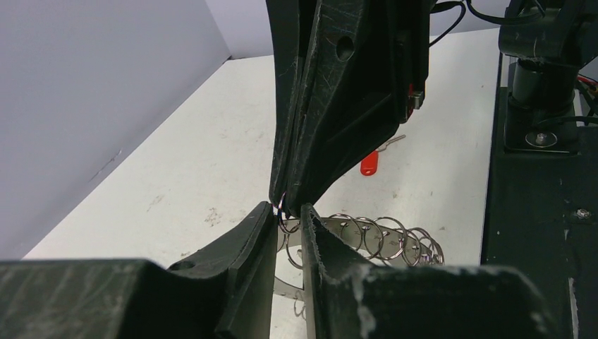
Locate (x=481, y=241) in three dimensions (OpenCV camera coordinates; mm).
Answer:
(186, 69, 306)

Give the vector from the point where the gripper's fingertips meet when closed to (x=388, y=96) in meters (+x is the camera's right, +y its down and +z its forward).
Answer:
(0.051, -0.055, 0.002)

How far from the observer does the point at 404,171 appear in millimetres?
402

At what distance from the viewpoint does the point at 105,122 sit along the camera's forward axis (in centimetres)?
68.5

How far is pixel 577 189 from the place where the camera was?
0.308 m

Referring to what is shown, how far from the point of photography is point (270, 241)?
12.7 cm

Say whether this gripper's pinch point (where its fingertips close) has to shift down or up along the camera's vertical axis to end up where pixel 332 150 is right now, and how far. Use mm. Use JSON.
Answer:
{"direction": "up", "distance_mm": 28}

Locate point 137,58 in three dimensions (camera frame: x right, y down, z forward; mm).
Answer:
(-382, -273, 724)

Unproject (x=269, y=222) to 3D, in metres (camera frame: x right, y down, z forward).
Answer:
(-0.012, 0.020, 0.126)

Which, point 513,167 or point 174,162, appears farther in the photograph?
point 174,162

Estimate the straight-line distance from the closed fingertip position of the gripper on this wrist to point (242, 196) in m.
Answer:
0.332

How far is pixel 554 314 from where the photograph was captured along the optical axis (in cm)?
24.5

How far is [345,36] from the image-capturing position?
0.405 feet

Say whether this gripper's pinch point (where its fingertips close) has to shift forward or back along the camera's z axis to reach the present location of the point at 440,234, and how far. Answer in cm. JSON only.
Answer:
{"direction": "forward", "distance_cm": 17.6}

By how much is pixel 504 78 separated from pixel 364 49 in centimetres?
45.4

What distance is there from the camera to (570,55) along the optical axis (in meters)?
0.310

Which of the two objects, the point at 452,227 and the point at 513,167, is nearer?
the point at 452,227

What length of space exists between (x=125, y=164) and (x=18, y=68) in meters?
0.244

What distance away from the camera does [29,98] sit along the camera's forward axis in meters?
0.563

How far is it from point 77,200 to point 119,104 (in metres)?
0.235

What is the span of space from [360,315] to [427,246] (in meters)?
0.318

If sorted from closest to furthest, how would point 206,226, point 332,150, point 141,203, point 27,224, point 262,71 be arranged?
1. point 332,150
2. point 206,226
3. point 141,203
4. point 27,224
5. point 262,71

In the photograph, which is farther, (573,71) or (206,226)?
(206,226)

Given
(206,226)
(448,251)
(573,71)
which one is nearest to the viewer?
(448,251)

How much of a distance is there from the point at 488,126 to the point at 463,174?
0.306 feet

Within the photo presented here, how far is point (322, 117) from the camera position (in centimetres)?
13.4

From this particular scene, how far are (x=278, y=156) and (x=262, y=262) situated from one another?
0.056m
